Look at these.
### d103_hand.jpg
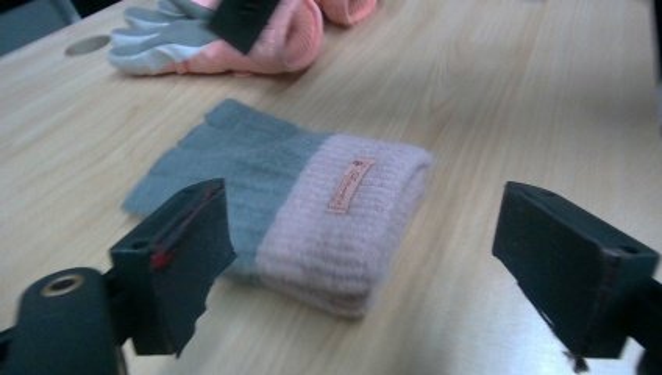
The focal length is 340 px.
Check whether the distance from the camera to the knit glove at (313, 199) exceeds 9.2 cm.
yes

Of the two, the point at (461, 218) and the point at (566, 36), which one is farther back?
the point at (566, 36)

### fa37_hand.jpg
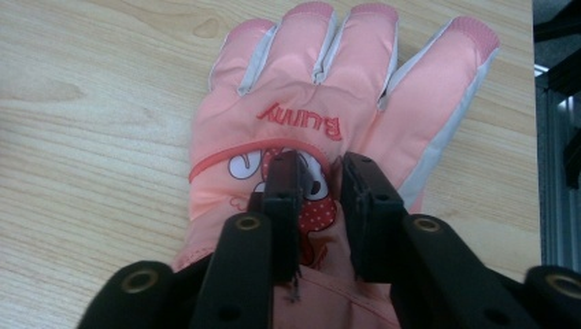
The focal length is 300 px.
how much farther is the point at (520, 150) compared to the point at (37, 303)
4.8 cm

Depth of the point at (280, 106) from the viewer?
10.3 cm

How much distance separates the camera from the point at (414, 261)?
6.3 cm

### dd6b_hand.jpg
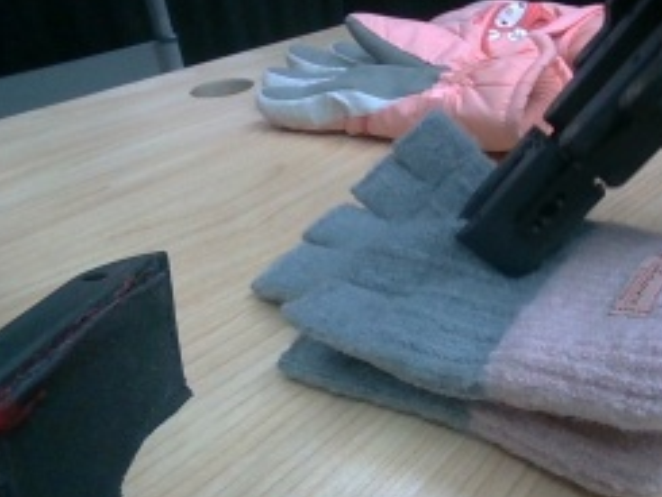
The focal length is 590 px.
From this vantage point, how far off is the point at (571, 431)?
13.8 cm

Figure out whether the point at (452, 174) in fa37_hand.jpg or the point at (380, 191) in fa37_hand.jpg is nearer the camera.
the point at (380, 191) in fa37_hand.jpg

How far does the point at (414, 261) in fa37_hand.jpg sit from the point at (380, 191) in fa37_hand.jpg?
2.0 cm

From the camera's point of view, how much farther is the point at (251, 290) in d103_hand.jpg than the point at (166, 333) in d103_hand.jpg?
8.6 cm

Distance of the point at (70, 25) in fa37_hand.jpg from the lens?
14.8 cm

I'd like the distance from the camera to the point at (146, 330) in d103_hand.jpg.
6.8 cm

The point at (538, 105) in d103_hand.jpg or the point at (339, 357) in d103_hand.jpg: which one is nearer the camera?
the point at (339, 357) in d103_hand.jpg

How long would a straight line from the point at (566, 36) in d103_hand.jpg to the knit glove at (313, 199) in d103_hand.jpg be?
26.5 cm

